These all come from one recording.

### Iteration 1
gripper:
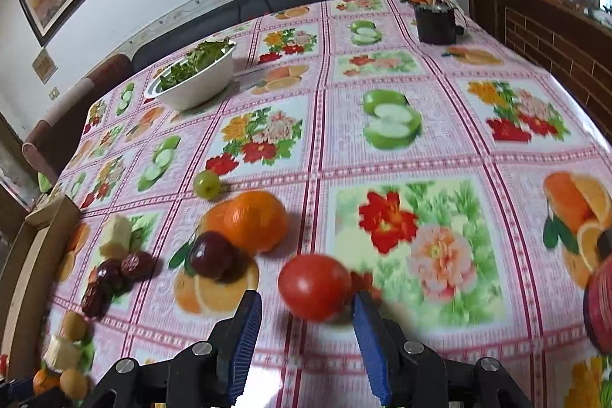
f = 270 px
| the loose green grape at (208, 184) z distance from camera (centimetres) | 19.3 |
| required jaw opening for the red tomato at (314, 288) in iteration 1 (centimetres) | 3.5 |

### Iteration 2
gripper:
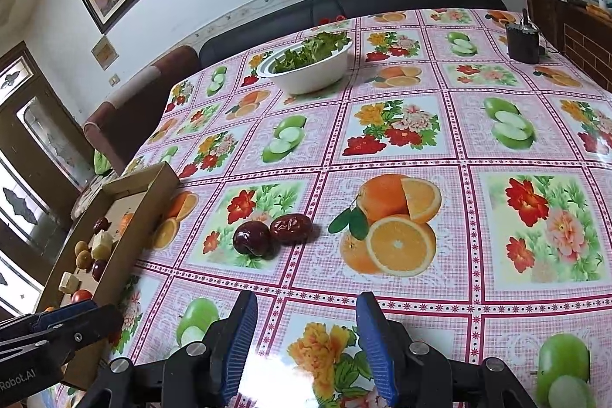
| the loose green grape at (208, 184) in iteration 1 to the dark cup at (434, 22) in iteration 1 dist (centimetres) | 34.4 |
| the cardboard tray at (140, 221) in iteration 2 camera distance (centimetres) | 27.0 |
